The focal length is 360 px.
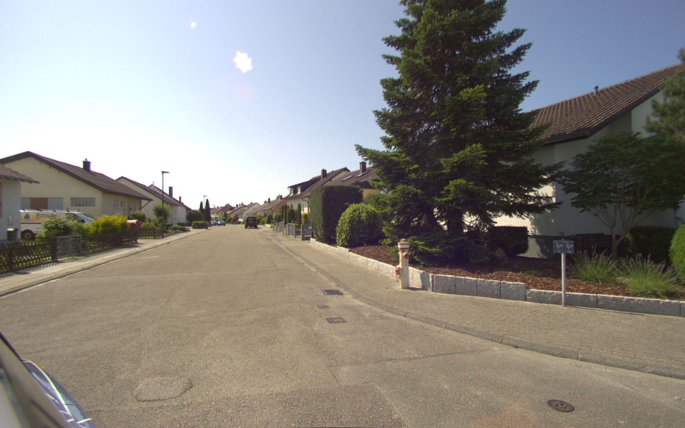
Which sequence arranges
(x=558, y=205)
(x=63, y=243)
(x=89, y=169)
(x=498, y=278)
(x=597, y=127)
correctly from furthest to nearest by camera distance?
(x=89, y=169) → (x=63, y=243) → (x=597, y=127) → (x=558, y=205) → (x=498, y=278)

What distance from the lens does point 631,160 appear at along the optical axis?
776 centimetres

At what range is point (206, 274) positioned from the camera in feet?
32.8

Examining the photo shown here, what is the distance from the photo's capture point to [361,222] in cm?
1471

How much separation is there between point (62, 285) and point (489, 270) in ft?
32.9

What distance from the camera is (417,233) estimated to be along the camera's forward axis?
10350mm

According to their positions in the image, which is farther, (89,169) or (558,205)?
(89,169)

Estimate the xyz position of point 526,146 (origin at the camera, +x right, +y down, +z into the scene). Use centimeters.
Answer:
(484, -164, 912)

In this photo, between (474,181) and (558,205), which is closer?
(474,181)

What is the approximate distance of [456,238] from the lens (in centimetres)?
914

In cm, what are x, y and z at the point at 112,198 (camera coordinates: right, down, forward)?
(-2008, -129, 3189)

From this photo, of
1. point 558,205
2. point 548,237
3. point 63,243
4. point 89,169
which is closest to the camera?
point 558,205

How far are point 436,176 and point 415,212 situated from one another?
47.6 inches

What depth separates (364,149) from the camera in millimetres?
10606

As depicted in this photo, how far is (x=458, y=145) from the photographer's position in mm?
10318

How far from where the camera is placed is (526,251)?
10.6 m

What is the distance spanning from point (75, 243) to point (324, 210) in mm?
10765

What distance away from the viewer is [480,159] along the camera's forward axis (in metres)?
8.32

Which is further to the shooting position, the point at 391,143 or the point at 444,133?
the point at 391,143

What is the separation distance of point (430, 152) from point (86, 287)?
922 centimetres

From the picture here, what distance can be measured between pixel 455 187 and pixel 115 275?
31.0ft

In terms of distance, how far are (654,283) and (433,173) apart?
5944 millimetres

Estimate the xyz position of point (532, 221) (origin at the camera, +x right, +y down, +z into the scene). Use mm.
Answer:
(6659, 293, 12164)
